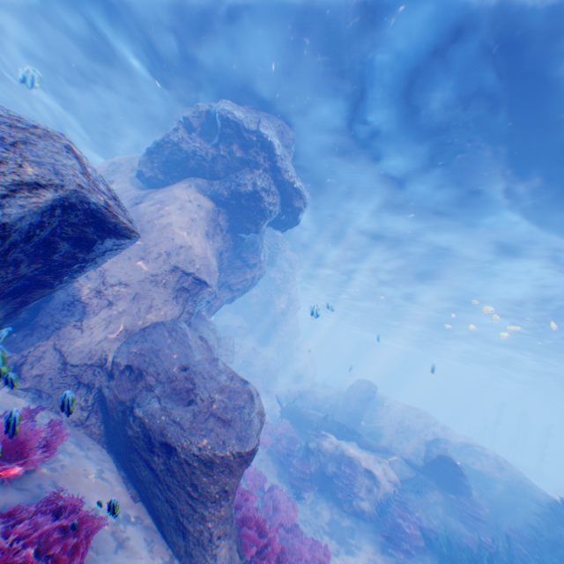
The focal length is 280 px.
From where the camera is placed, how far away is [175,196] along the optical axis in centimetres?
1012

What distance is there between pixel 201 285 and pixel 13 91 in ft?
66.3

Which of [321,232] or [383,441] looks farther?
[321,232]

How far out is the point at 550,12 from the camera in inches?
249

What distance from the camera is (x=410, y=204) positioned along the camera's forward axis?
46.8 ft

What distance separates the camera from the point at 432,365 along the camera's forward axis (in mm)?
12227

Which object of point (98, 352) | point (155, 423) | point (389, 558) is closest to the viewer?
point (155, 423)

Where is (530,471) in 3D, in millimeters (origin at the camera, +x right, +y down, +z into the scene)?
(32581, 24854, 36906)

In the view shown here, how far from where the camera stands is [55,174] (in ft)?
10.9

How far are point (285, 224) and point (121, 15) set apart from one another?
31.1ft

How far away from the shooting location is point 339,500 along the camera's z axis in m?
11.8

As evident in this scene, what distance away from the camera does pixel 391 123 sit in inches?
408

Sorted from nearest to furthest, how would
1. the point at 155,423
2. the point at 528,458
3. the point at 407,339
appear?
the point at 155,423 < the point at 407,339 < the point at 528,458

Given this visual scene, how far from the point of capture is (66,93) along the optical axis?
51.6ft

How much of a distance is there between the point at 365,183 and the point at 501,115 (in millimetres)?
5925

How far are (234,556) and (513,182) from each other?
14364 millimetres

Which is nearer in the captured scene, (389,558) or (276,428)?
(389,558)

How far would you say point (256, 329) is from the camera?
28.0m

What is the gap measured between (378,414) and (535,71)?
2056 cm

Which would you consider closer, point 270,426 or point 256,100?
point 256,100

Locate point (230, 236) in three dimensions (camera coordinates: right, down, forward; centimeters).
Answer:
(-218, -192, 1194)

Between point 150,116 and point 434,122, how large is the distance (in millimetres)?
13775

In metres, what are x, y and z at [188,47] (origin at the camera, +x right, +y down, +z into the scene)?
(-3.44, -8.60, 10.33)
